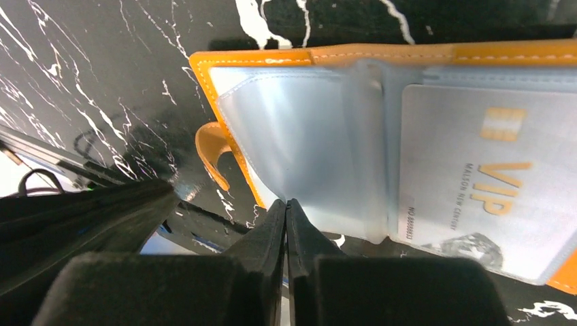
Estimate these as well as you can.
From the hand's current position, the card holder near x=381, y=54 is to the right.
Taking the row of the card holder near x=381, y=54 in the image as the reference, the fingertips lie below it.
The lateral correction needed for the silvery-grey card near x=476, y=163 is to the right.
